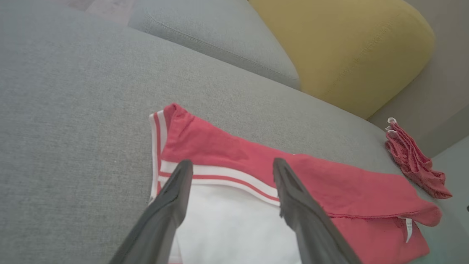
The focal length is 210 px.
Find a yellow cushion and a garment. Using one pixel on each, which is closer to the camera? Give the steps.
Yellow cushion: pixel (355, 38), depth ≈ 61.9 cm
Garment: pixel (415, 164), depth ≈ 43.4 cm
Depths: 43.4 < 61.9
Closer to the camera: garment
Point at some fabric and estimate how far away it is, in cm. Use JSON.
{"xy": [204, 17], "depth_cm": 58.5}
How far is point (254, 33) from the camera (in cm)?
69.6
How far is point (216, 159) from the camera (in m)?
0.191
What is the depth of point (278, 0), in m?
1.049
